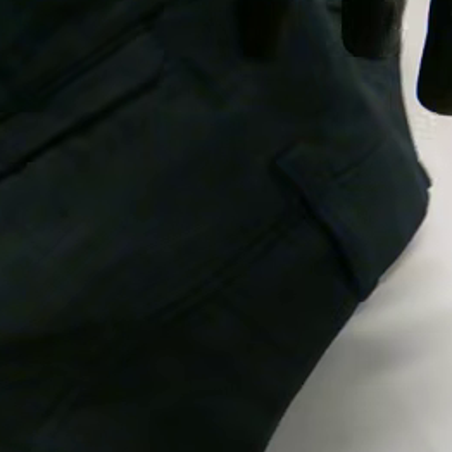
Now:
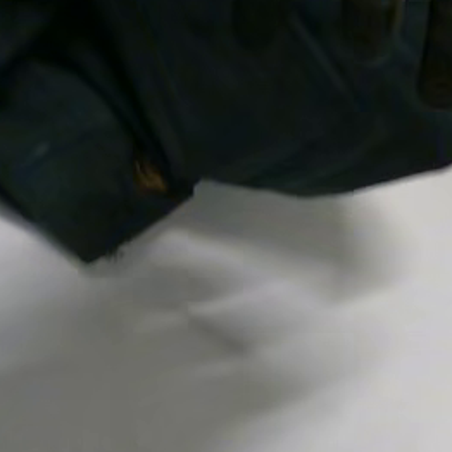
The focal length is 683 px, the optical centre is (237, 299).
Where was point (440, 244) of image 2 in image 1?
out of view
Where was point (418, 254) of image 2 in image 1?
out of view
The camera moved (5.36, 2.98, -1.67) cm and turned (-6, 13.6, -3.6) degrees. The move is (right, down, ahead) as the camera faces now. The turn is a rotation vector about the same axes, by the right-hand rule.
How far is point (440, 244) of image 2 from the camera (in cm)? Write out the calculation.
Match in image 1: out of view, so can't triangulate
Estimated depth: about 41.4 cm
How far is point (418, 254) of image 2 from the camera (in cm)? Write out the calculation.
Match in image 1: out of view, so can't triangulate
Estimated depth: about 38.6 cm
